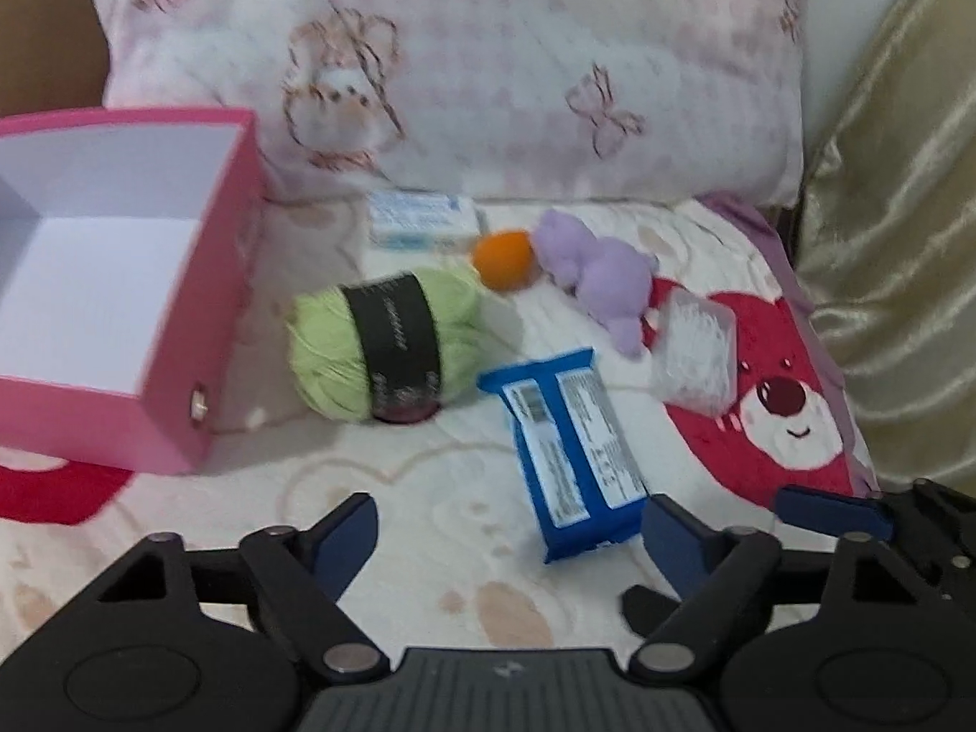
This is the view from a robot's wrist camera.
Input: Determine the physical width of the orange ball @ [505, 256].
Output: 4.3 cm.
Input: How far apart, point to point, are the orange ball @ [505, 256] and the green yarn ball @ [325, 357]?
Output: 15.7 cm.
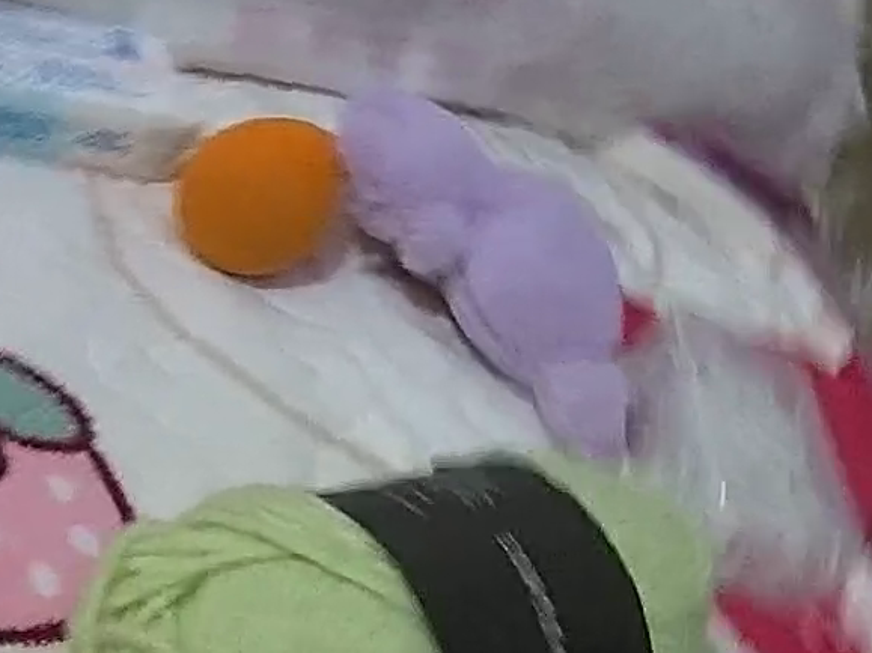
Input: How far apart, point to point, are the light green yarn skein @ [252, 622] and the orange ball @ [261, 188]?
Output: 15.4 cm.
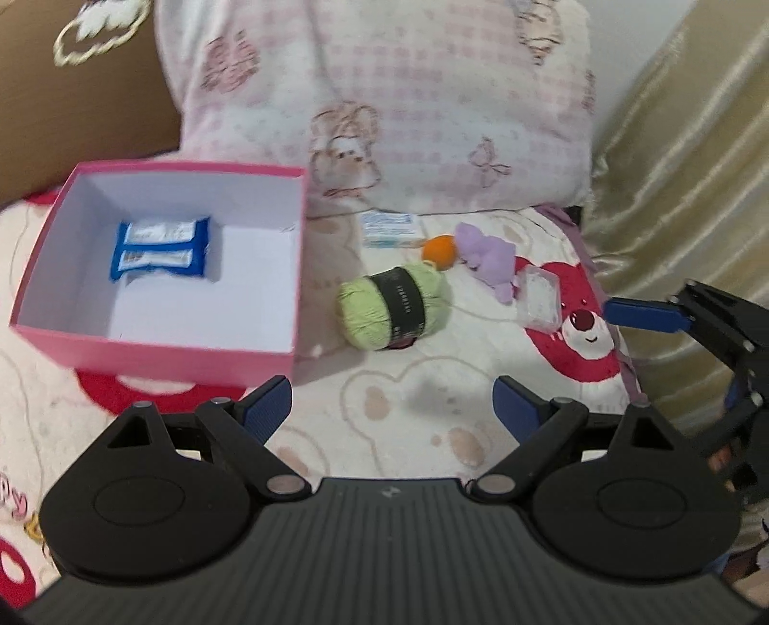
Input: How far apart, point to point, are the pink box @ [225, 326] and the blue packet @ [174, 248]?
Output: 11.1 cm.
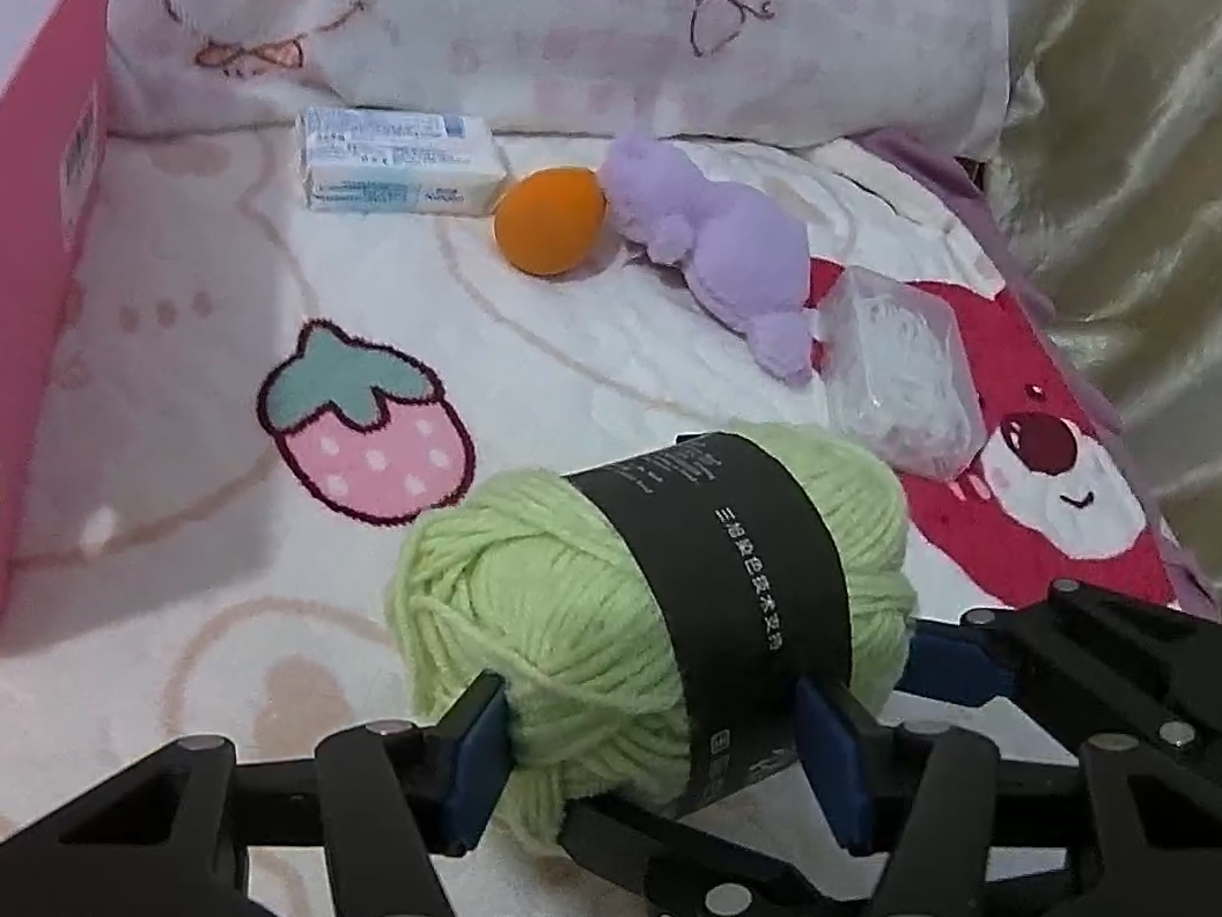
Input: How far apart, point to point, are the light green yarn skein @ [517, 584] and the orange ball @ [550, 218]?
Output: 20.5 cm.
